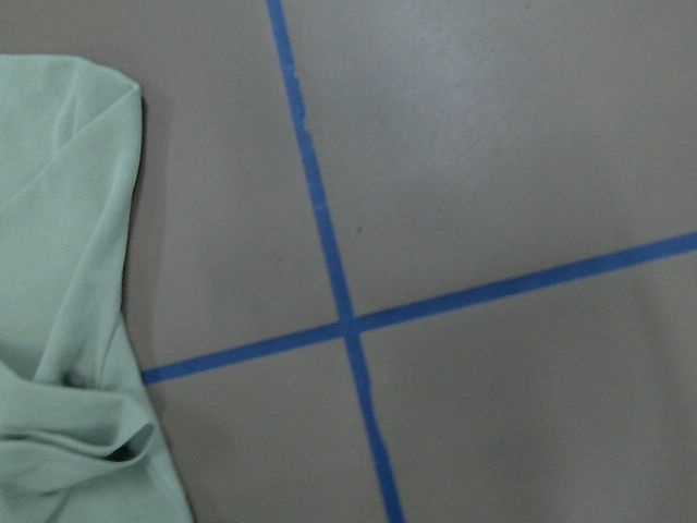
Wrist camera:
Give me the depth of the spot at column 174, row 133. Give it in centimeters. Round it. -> Roughly 35 centimeters.
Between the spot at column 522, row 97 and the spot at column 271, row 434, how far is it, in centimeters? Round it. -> Just about 25 centimeters.
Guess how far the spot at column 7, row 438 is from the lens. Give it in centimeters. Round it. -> Looks like 31 centimeters.
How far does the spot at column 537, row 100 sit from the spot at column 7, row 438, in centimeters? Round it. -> Around 38 centimeters, point to point.
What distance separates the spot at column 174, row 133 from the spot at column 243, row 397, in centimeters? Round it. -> ~18 centimeters
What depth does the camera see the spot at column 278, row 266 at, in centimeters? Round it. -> The camera is 32 centimeters from the spot at column 278, row 266.
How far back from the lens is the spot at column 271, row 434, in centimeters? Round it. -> 30 centimeters.
